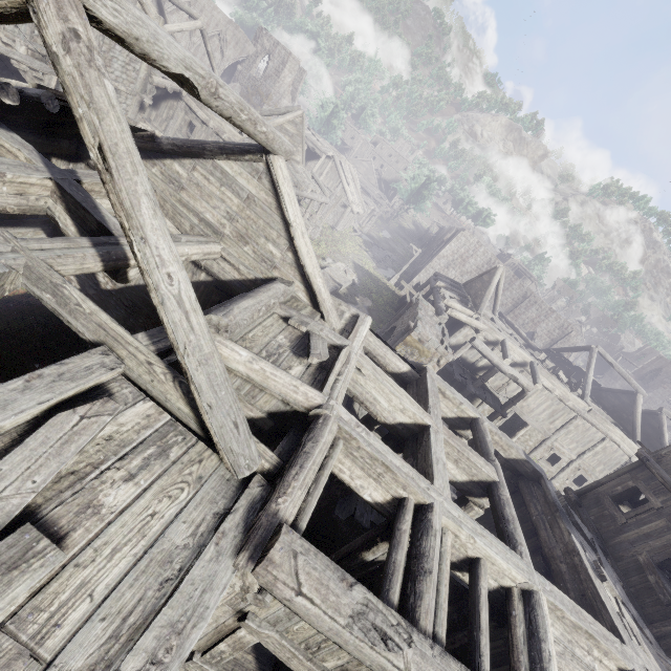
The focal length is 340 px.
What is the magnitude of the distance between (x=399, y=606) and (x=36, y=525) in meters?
4.00

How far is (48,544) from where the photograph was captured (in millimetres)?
2551

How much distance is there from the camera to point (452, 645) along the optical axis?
6.07m

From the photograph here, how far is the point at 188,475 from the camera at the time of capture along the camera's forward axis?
374 centimetres

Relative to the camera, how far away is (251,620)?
3510 millimetres

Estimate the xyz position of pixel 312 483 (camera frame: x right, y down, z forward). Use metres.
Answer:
(-0.30, 1.98, 4.48)

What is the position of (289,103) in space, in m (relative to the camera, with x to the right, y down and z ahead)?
(-5.75, -29.29, 42.31)

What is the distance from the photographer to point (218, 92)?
5152 mm

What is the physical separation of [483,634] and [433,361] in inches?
423

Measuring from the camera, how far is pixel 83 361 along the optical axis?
3.83 m

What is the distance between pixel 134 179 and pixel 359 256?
36.1 metres

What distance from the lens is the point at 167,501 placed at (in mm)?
3414

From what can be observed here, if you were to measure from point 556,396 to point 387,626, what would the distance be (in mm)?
22955

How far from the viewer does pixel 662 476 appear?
11.0 metres

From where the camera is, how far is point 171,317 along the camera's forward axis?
3.61 metres

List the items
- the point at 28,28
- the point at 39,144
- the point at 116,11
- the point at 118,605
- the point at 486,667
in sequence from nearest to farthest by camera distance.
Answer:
the point at 118,605 < the point at 116,11 < the point at 486,667 < the point at 39,144 < the point at 28,28

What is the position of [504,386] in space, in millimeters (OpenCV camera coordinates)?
(11158, 3351, 22109)

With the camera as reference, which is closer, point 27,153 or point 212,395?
point 212,395

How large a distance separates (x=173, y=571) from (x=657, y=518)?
46.2ft

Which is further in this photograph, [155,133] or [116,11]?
[155,133]

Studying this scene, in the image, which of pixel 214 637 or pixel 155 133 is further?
pixel 155 133

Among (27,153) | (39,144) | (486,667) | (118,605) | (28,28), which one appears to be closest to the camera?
(118,605)

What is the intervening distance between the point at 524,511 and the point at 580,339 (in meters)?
31.9
